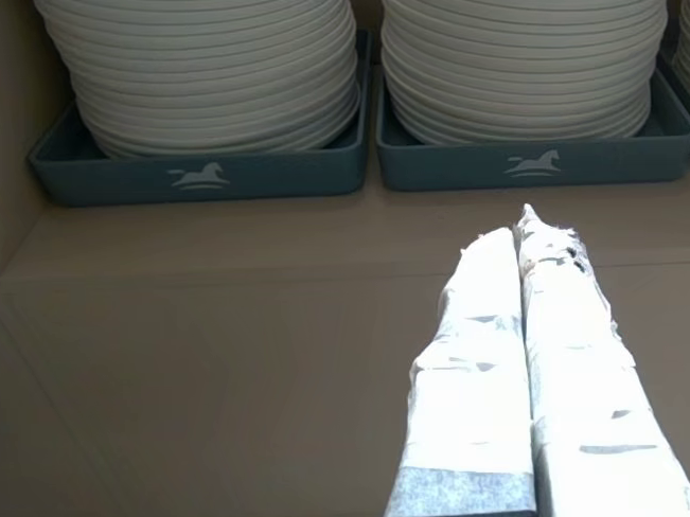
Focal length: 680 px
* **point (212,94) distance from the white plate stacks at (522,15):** 230 mm
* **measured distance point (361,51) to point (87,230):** 298 mm
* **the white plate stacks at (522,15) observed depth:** 459 mm
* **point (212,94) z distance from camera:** 525 mm
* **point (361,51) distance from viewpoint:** 670 mm
